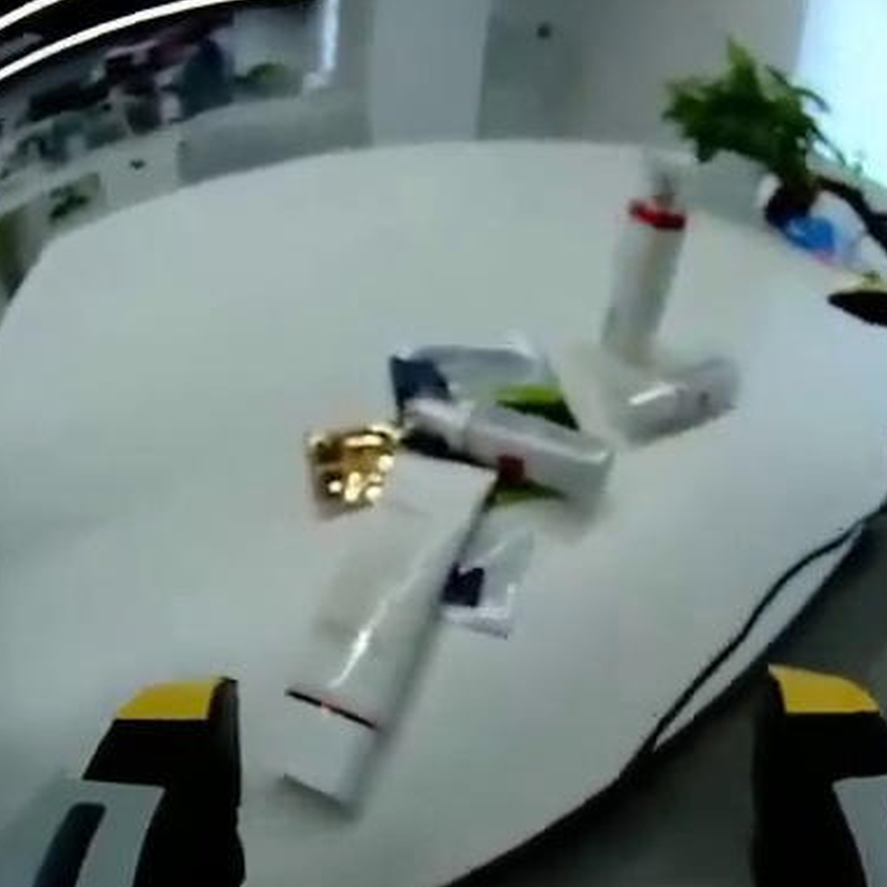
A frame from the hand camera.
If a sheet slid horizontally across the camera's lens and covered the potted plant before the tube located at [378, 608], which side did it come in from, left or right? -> right
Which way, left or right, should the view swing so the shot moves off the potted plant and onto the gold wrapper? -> left
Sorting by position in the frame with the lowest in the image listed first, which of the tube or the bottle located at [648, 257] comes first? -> the tube
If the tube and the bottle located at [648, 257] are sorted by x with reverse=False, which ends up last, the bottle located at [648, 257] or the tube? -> the bottle
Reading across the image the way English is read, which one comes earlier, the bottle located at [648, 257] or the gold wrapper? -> the gold wrapper
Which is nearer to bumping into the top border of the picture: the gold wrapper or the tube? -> the gold wrapper
